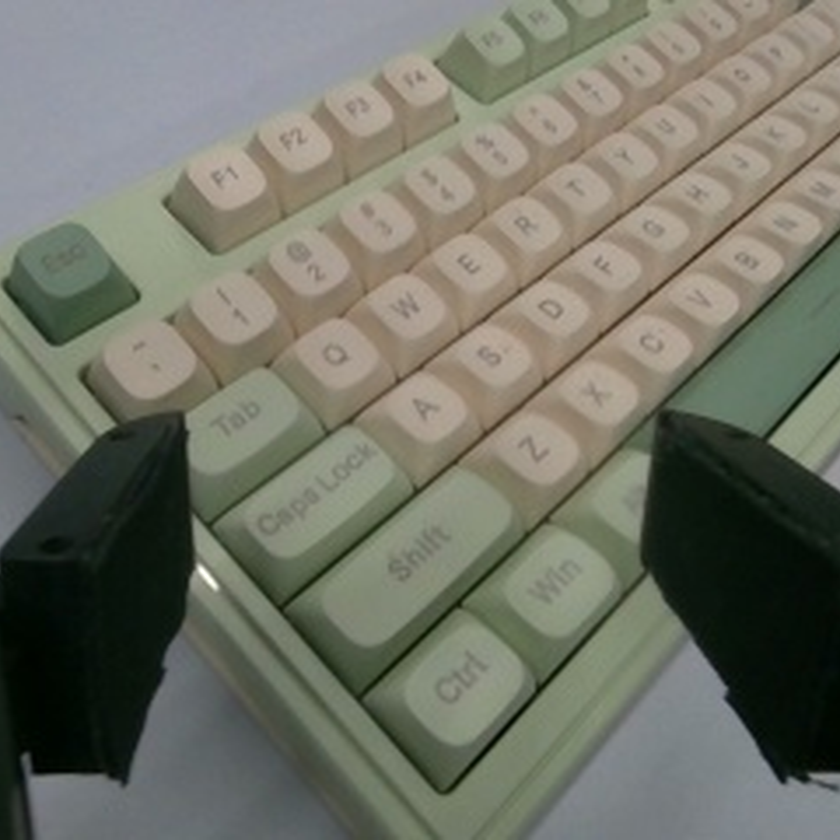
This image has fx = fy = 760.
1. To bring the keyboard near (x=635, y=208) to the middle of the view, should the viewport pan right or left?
Right
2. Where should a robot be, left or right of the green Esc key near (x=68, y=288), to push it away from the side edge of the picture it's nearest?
Left
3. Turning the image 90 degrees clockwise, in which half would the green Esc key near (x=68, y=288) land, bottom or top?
Top
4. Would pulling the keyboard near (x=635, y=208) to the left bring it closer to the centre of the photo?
Yes
